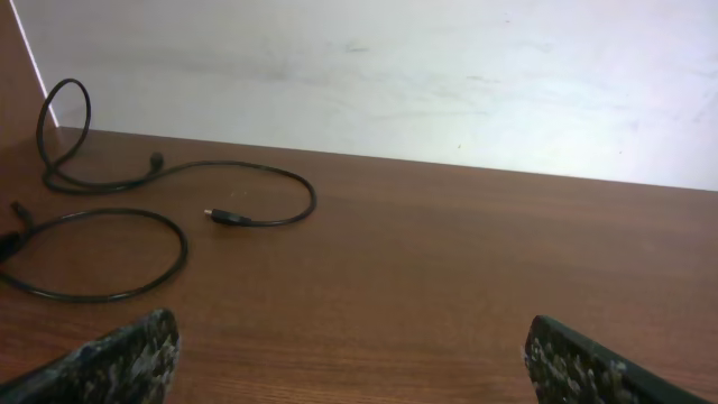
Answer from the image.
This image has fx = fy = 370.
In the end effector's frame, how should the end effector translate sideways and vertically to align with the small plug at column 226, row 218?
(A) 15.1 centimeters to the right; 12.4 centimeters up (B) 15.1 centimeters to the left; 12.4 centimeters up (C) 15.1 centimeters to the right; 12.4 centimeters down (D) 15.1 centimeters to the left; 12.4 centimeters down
D
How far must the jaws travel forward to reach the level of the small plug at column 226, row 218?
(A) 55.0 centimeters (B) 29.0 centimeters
B
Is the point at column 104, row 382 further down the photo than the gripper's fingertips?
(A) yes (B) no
A
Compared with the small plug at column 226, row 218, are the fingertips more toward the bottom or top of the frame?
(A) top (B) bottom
B
